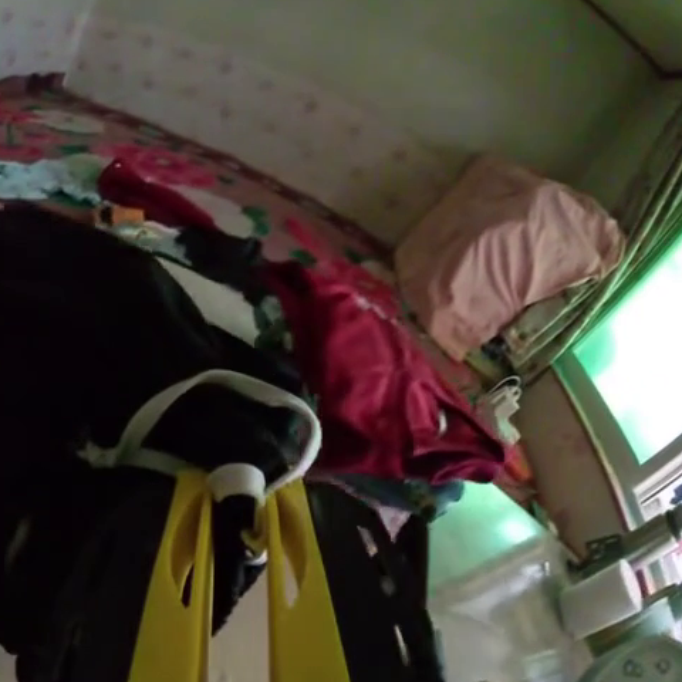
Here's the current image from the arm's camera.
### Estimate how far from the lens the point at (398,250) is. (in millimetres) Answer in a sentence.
The depth of the point at (398,250) is 2194 mm.

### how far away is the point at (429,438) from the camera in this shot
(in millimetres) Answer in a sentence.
The distance from the camera to the point at (429,438) is 526 mm.

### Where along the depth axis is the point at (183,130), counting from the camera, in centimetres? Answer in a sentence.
In this image, the depth of the point at (183,130) is roughly 202.4 cm.

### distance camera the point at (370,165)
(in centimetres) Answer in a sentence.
The point at (370,165) sits 222.1 cm from the camera.

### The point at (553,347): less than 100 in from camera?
Yes

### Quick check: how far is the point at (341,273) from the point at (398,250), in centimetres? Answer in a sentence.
Between the point at (341,273) and the point at (398,250), the distance is 68.2 cm.

